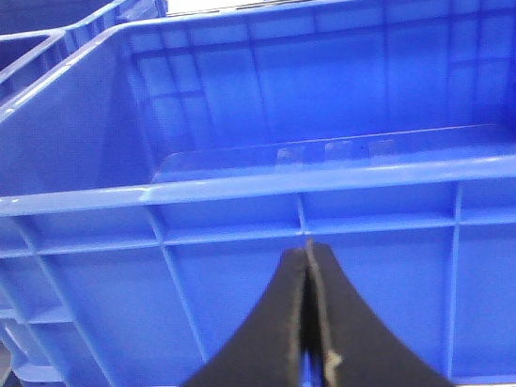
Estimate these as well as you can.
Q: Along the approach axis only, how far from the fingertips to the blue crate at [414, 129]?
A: Close to 39.2 centimeters.
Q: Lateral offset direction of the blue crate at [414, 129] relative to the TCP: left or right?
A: I'm going with right.
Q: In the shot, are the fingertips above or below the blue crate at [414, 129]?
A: The fingertips appear below the blue crate at [414, 129] in the shot.
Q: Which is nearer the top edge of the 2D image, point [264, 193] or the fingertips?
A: Point [264, 193] is nearer the top of the 2D image than the fingertips.
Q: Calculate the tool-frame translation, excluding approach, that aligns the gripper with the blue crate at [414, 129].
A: The gripper should go 12.9 centimeters to the right and 8.1 centimeters down.
